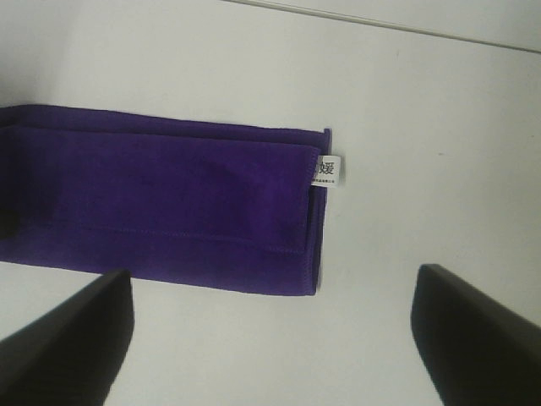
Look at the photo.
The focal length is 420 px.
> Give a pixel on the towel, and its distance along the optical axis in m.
column 169, row 203, 0.326 m
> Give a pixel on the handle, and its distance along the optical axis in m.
handle not found
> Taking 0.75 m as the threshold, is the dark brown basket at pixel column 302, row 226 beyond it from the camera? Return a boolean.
not found
